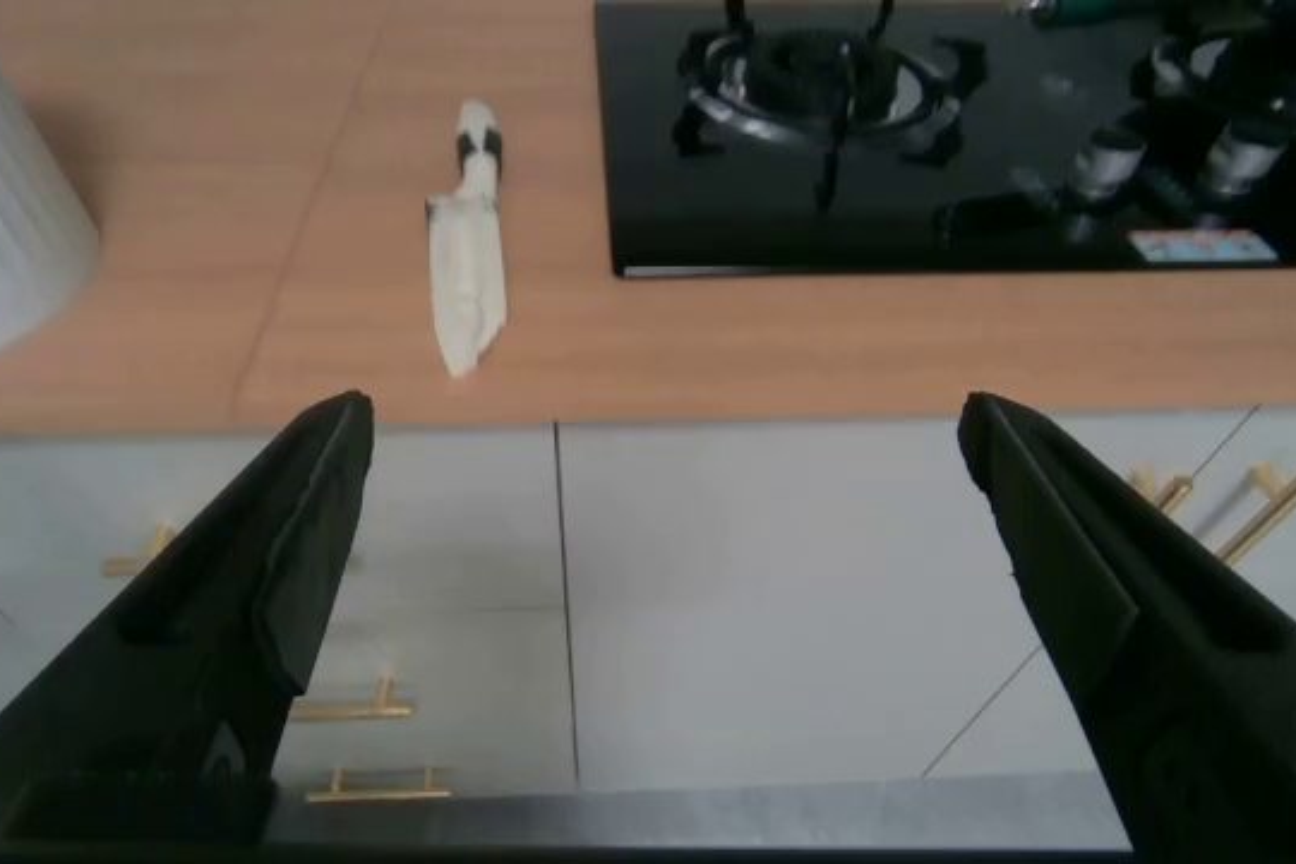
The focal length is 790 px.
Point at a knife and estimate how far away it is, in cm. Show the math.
Location: (474, 243)
Edges: (430, 239), (500, 238)
Span in pixels = sqrt((500 - 430)^2 + (239 - 238)^2) = 70 px
Physical span ≈ 4.2 cm
Depth = focal length * physical span / span in pixels = 790 * 4.2 / 70 = 47.4 cm
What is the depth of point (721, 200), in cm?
51.8
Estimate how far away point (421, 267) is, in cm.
46.4
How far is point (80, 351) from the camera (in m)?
0.409
